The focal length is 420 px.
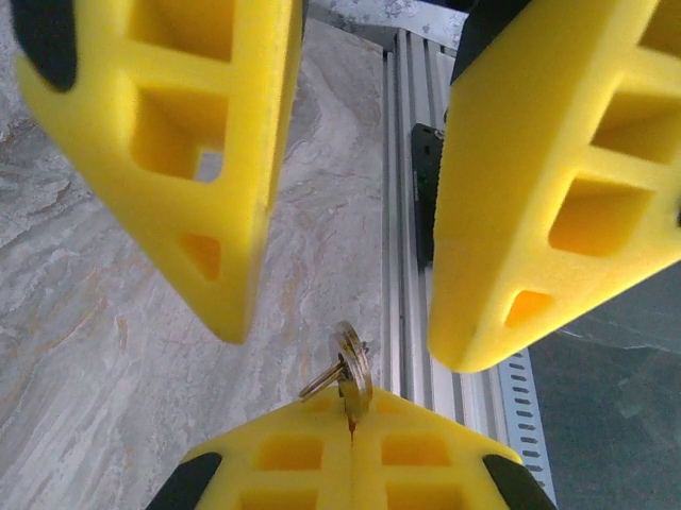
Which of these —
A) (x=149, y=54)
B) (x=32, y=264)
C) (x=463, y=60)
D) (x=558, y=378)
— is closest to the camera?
(x=149, y=54)

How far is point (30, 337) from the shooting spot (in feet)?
0.87

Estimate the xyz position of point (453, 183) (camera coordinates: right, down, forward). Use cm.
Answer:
(2.0, -1.3, 7.7)

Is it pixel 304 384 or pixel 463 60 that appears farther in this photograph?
pixel 304 384

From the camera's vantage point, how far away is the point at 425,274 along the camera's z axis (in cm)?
41.0

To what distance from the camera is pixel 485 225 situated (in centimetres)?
6.2

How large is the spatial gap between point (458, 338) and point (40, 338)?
0.30 meters

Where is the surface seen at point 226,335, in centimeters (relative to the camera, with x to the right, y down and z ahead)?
(-1.7, 1.1, 6.0)

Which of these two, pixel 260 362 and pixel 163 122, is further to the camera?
pixel 260 362

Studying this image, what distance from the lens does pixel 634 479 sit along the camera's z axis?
1.243ft

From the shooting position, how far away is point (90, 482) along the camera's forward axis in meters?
0.24

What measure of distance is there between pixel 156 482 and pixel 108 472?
2.9 cm

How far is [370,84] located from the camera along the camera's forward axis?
0.53 meters

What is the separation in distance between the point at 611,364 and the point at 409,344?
0.24m

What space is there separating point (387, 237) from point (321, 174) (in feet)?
0.30

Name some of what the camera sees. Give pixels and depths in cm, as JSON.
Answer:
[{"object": "key", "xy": [350, 374], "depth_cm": 7.3}]

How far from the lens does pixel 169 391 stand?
0.915 ft

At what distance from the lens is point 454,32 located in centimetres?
63.2
